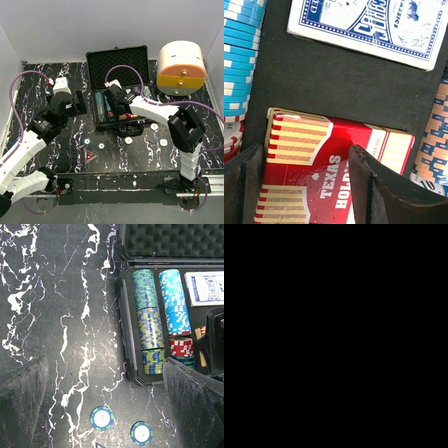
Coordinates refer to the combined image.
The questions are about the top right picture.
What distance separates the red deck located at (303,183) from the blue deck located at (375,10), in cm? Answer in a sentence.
From the red deck located at (303,183) to the blue deck located at (375,10) it is 10.3 centimeters.
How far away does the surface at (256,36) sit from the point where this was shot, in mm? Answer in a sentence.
In this image, the depth of the surface at (256,36) is roughly 127 millimeters.
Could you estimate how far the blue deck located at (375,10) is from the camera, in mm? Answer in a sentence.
The blue deck located at (375,10) appears at a camera distance of 142 millimeters.
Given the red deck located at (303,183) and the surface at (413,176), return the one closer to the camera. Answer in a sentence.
Weighing the red deck located at (303,183) against the surface at (413,176) for camera distance, the nearer is the red deck located at (303,183).
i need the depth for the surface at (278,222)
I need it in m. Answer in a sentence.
In camera coordinates, the surface at (278,222) has a depth of 0.147 meters.
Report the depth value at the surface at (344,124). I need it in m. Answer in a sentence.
The surface at (344,124) lies at roughly 0.149 meters from the camera.
